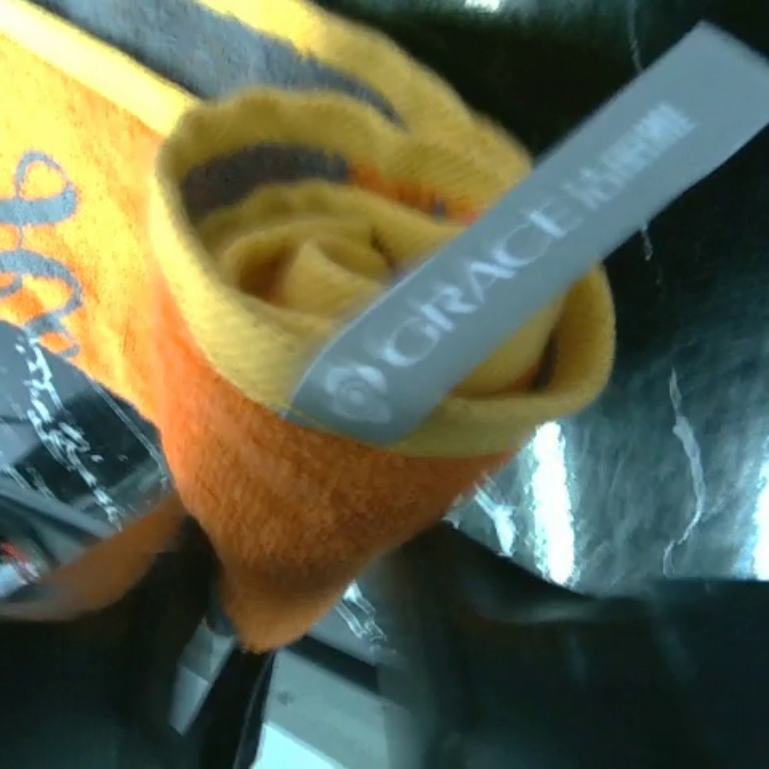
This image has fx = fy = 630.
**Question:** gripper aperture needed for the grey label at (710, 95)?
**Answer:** 1 cm.

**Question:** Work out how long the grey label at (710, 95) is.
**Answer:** 6 cm.

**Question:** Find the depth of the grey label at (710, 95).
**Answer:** 7 cm.

